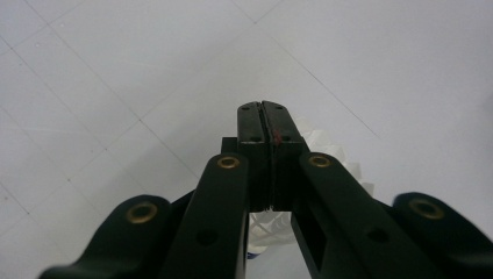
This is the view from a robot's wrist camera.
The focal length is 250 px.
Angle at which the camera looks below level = 76°
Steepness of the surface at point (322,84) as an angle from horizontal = 0°
